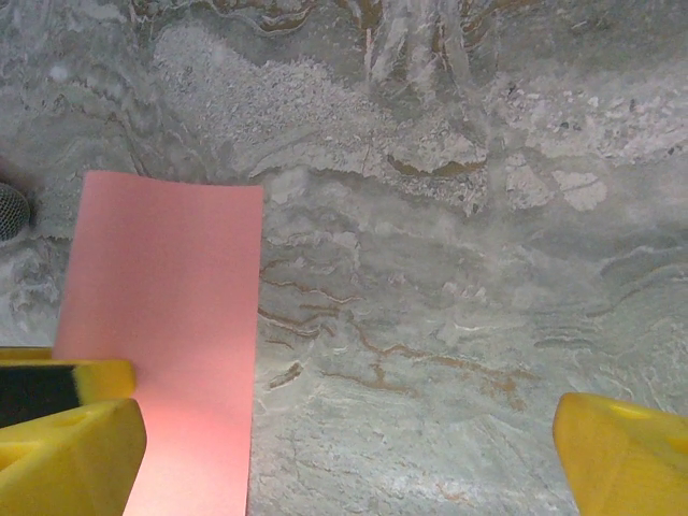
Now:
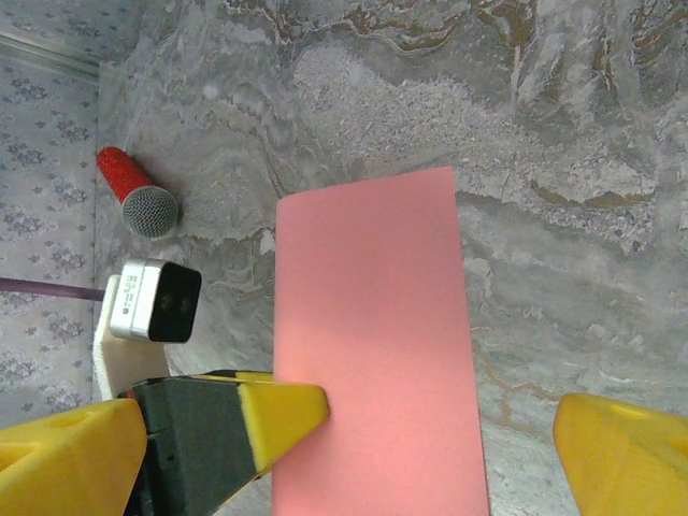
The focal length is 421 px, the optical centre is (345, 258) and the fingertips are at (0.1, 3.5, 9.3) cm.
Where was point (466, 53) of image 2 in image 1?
[323, 34]
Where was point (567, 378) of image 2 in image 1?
[428, 335]
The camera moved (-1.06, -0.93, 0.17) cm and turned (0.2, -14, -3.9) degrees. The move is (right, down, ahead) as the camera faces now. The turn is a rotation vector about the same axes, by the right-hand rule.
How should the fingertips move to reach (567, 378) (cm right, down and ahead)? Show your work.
Match in image 1: (428, 335)
Lens distortion: small
With the camera's turn undone = (428, 335) rotated by (-0.2, 14, 3.9) degrees = (536, 353)
Disparity in x = 536 − 567 = -31 px
Pixels from centre = 536 − 345 = 191 px
Depth = (focal length × move right − pixels from centre × move ahead) ÷ disparity = (421 × (-1.06) − 191 × 0.17) ÷ (-31) = (-446.26 − 32.47) ÷ (-31) = -478.73 ÷ (-31) = 15.4 cm
Right of the camera = (x − centre x) × depth ÷ focal length = (567 − 345) × 15.4 ÷ 421 = 8.1 cm
Down from the camera = (y − centre y) × depth ÷ focal length = (378 − 258) × 15.4 ÷ 421 = 4.4 cm
Offset = (right, down, depth) − fingertips = (8.1, 4.4, 15.4) − (0.1, 3.5, 9.3) = (8.0, 0.9, 6.1) cm
Between the fingers? no
